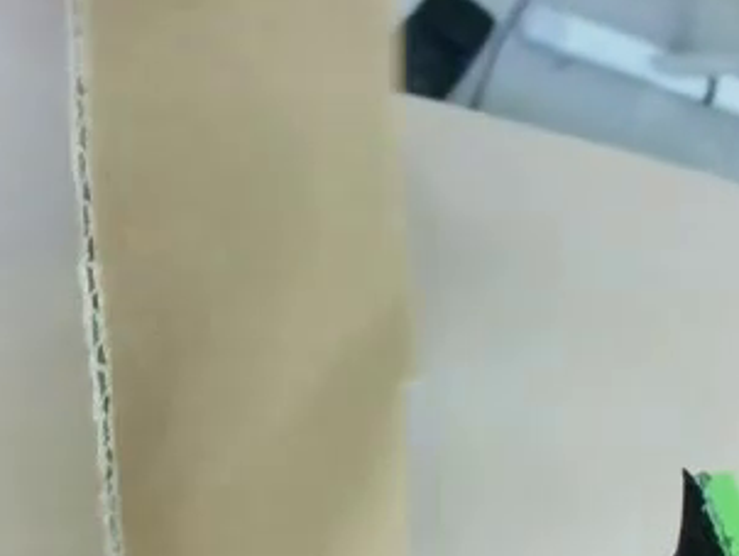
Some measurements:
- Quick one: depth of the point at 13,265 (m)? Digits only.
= 0.28
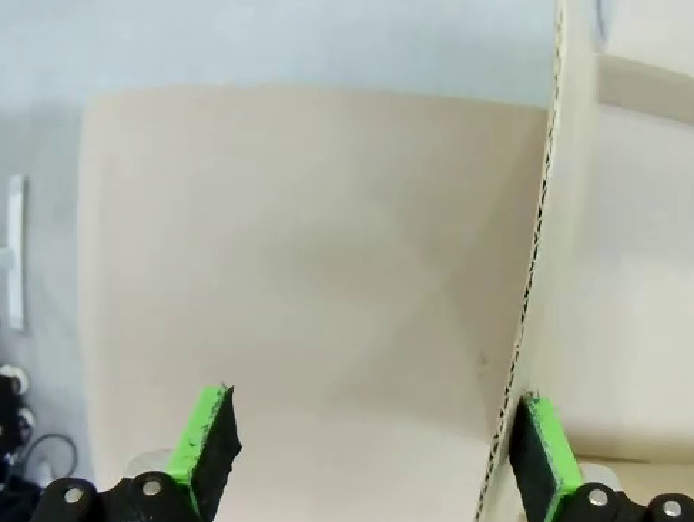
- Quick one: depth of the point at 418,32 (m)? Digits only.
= 1.09
